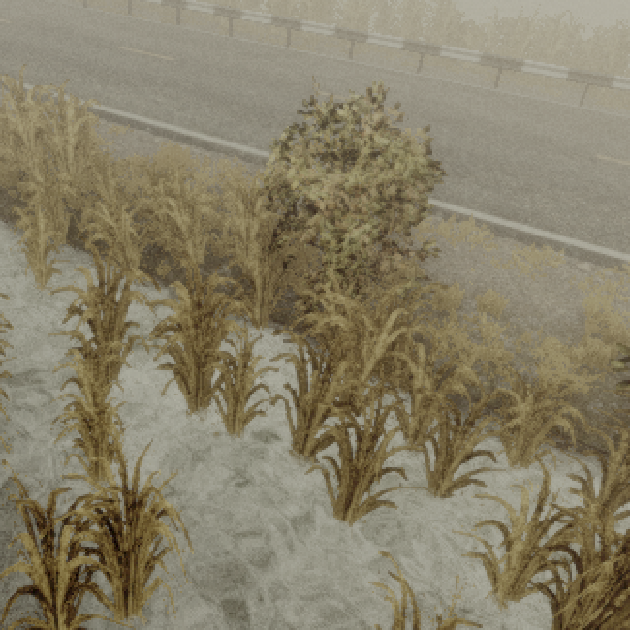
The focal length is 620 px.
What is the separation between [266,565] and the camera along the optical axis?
220 inches

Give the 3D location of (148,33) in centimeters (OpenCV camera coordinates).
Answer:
(-491, -830, 1693)

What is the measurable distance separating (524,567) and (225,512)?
249 cm

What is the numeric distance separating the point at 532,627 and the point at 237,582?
7.88 ft

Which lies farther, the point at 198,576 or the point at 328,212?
the point at 328,212

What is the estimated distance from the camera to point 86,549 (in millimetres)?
4747

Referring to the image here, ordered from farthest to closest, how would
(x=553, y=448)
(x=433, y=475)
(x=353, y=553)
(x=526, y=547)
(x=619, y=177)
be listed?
(x=619, y=177) → (x=553, y=448) → (x=433, y=475) → (x=353, y=553) → (x=526, y=547)

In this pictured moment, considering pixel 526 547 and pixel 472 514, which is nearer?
pixel 526 547

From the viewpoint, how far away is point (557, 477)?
6927 millimetres

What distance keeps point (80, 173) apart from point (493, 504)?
7042mm

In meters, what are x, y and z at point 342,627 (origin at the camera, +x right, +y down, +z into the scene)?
(0.16, 2.42, 5.33)

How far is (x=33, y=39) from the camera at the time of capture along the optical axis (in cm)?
1526

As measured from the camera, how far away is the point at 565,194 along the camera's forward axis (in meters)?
11.0

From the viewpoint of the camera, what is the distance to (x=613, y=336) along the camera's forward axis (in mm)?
8100

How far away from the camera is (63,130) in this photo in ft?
27.7

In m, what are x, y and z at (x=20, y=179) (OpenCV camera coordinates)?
(-4.97, -2.28, 9.66)

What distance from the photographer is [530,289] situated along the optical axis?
897 cm

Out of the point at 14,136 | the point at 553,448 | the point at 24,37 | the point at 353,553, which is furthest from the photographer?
the point at 24,37

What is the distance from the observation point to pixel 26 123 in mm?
8708

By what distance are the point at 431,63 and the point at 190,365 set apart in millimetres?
15071

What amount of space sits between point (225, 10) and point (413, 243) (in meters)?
12.2

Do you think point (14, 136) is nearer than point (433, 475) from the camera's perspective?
No

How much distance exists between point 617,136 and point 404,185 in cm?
855
